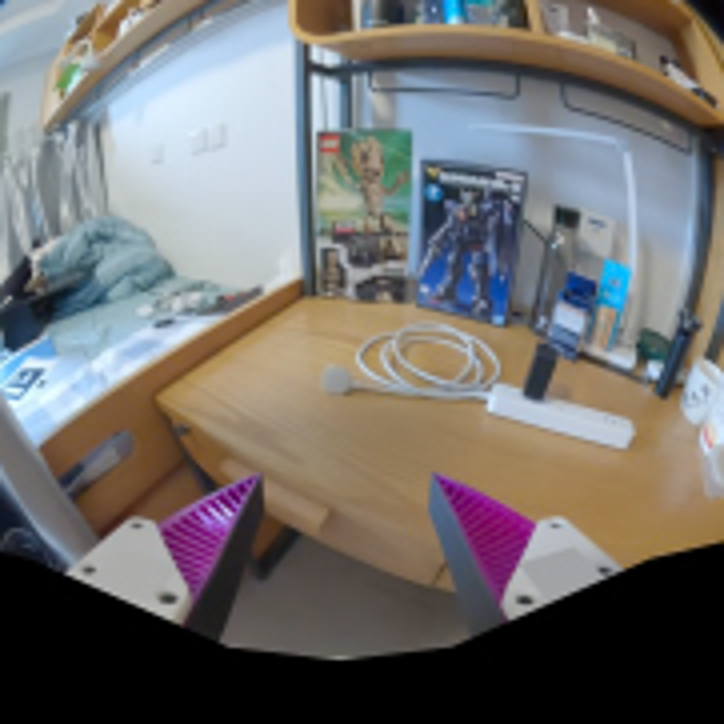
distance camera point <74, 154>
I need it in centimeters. The depth is 112.0 centimeters.
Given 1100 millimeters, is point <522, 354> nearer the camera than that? Yes.
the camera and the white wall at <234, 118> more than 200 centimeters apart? No.
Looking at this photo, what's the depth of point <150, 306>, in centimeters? 105.0 centimeters or so.
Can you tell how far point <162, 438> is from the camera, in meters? It's 0.513 meters away.
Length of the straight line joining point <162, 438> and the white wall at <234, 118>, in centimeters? Somewhere around 95.8 centimeters.
